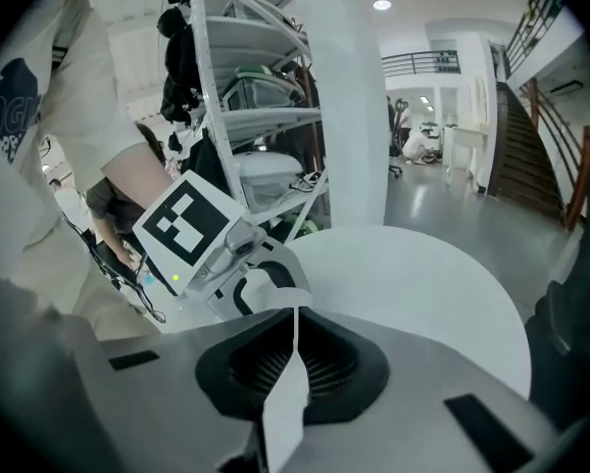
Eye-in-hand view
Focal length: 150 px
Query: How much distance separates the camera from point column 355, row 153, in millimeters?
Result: Somewhere near 569 millimeters.
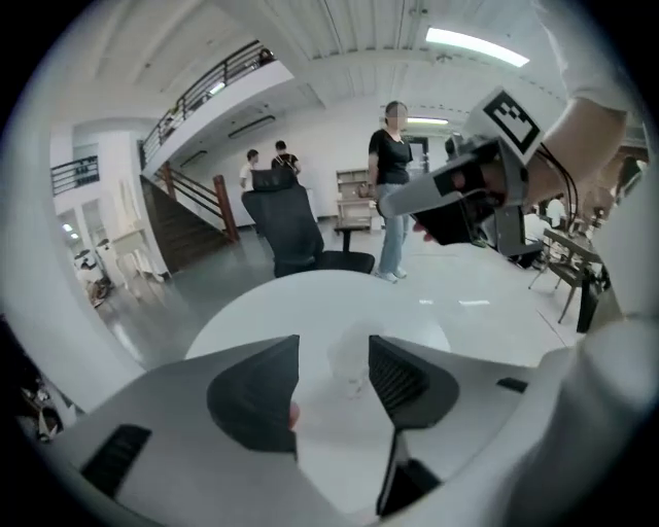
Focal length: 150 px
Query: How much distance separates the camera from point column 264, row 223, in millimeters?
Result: Somewhere near 918 millimeters.
